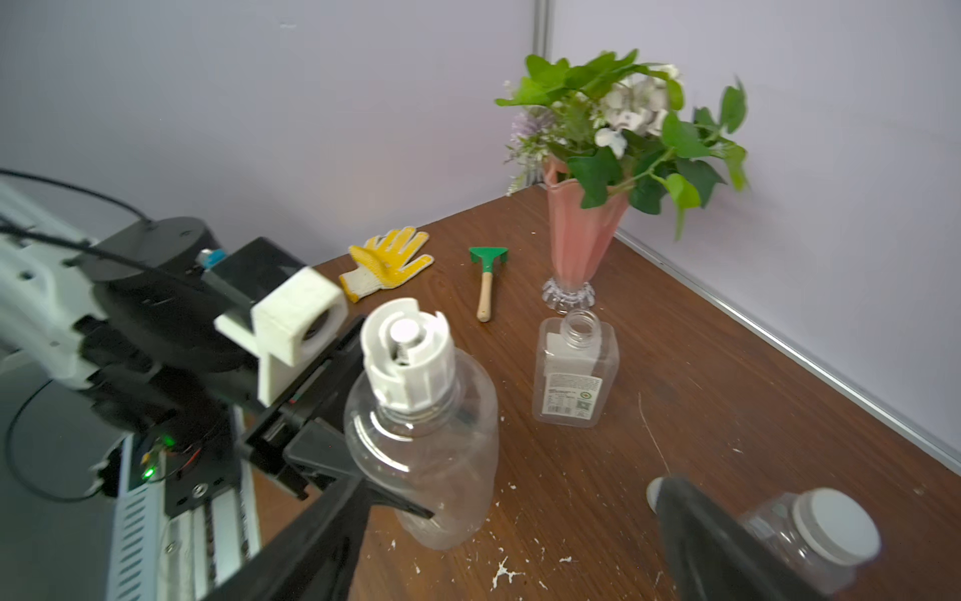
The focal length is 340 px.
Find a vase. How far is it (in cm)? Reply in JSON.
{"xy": [582, 228], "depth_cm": 45.6}
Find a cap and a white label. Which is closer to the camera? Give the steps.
Cap: pixel (836, 527), depth ≈ 22.8 cm
White label: pixel (572, 391), depth ≈ 38.7 cm
Comparison: 22.8 < 38.7
Closer to the camera: cap
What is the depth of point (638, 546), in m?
0.358
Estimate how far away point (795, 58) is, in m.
0.408
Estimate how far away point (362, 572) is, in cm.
34.1
